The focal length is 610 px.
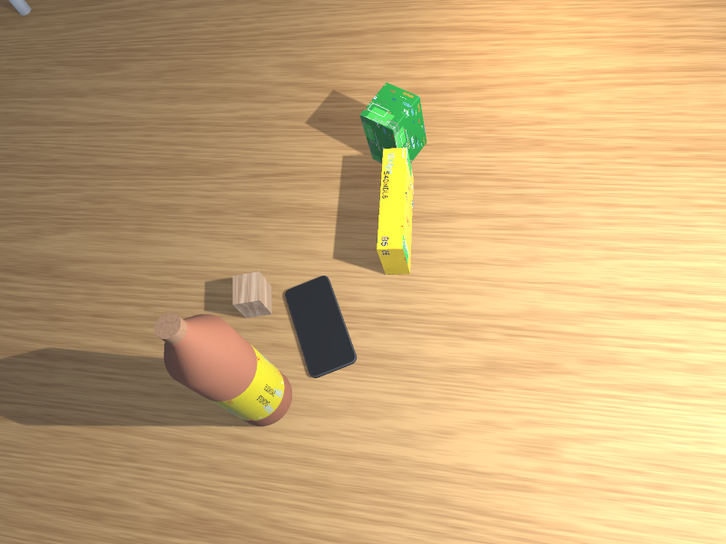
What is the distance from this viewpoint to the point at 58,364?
3.333 feet

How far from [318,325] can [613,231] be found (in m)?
0.472

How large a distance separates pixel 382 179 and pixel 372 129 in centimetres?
9.7

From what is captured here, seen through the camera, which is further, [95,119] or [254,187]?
[95,119]

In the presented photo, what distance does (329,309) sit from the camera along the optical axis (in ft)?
3.138

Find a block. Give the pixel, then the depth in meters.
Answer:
(251, 295), 0.937 meters

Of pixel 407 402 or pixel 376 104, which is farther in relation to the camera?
pixel 376 104

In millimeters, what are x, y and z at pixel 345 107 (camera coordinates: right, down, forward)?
(-33, -306, 1137)

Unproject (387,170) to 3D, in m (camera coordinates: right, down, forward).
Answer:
(0.037, -0.159, 0.950)

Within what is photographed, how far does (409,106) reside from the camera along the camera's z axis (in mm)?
957

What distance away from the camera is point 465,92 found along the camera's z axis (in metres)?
1.099

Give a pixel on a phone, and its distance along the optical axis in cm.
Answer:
[320, 326], 94.7 cm

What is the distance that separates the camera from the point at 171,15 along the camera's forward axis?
1342mm

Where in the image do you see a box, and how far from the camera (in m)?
(394,122), 0.949 m

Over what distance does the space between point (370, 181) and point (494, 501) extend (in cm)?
54.6

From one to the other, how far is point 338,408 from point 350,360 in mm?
73

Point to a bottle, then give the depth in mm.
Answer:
[223, 367], 699 mm

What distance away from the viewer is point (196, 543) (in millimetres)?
851

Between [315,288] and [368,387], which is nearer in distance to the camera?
[368,387]

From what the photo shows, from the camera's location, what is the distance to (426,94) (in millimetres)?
1114

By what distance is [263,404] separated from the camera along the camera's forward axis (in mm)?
832
